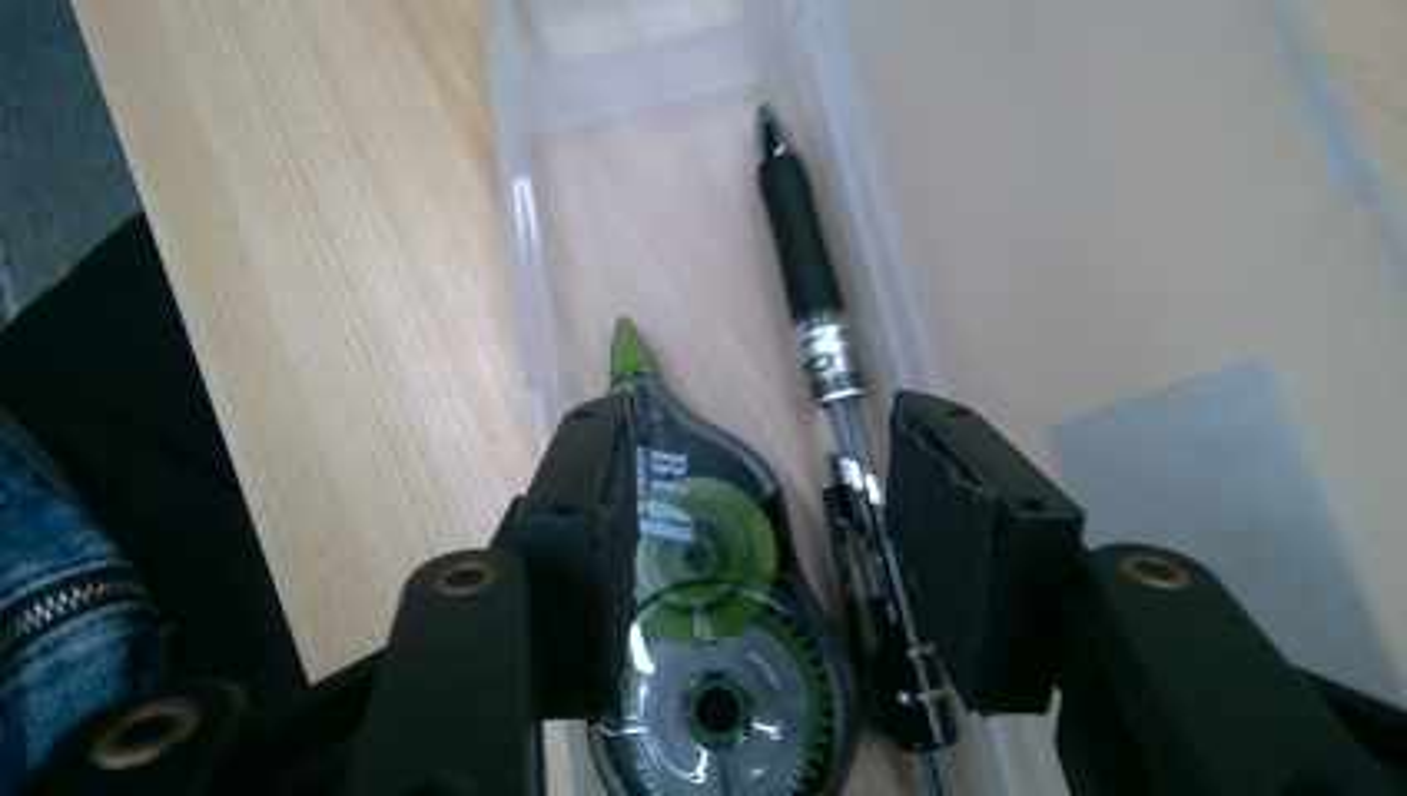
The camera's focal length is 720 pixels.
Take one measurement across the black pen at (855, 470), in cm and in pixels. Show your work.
Real span: about 13.8 cm
Edge pixels: (779, 124), (918, 752)
Span in pixels = sqrt((918 - 779)^2 + (752 - 124)^2) = 643 px
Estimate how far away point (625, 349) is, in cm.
16.0
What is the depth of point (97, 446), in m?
0.232
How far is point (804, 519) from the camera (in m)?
0.150
